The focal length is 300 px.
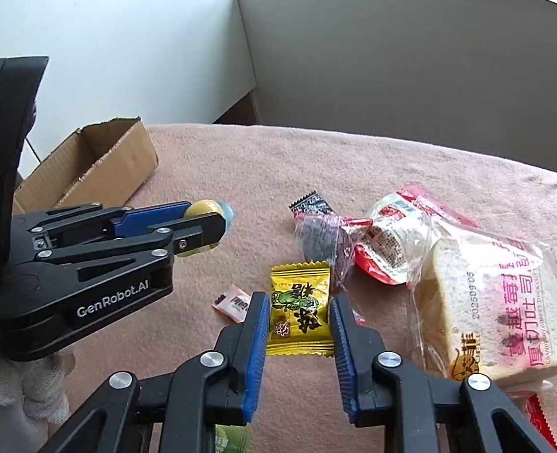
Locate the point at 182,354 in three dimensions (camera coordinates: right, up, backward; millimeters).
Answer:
(-65, -85, -180)

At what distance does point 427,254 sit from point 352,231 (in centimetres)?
5.9

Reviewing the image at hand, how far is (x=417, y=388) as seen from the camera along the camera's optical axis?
0.208ft

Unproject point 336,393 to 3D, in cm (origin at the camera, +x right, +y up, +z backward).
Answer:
(3.1, -9.3, -14.7)

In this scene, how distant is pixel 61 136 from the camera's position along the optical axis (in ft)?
1.23

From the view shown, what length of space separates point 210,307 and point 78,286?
12.3cm

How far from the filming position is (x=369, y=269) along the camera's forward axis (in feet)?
0.61

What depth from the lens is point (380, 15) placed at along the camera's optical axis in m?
0.53

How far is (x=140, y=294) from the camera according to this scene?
0.11 meters

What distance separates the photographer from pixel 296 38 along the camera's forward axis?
662 millimetres

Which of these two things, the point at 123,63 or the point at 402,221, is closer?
the point at 402,221

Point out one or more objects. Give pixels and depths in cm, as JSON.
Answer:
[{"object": "crinkly yellow candy packet", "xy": [298, 310], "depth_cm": 11.8}]

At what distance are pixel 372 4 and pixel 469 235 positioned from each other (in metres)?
0.64

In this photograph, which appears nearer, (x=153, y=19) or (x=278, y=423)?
(x=278, y=423)

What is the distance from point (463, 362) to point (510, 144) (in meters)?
0.76

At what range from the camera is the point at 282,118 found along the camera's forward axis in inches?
34.20

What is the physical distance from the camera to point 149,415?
2.50 inches

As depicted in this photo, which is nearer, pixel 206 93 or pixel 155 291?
pixel 155 291
